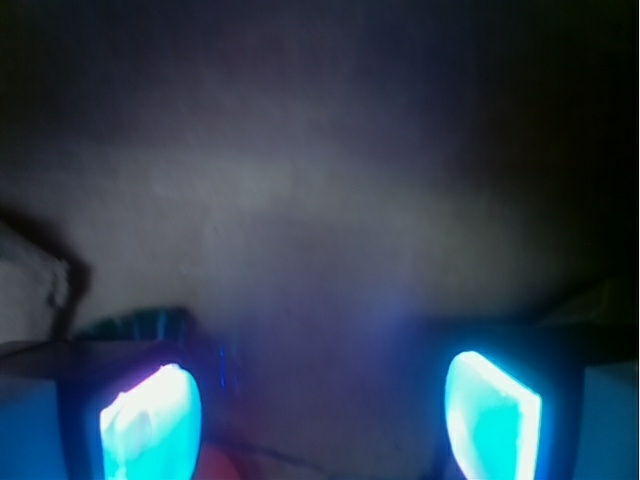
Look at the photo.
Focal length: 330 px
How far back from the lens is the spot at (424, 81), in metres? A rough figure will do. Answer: 0.07 m
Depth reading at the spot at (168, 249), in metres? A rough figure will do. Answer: 0.07 m
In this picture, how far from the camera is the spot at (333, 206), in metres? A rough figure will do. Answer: 0.07 m
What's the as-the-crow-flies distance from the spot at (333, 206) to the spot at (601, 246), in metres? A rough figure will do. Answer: 0.06 m
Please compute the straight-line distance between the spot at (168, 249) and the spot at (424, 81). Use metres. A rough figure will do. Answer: 0.07 m
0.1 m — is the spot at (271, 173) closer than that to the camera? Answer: yes
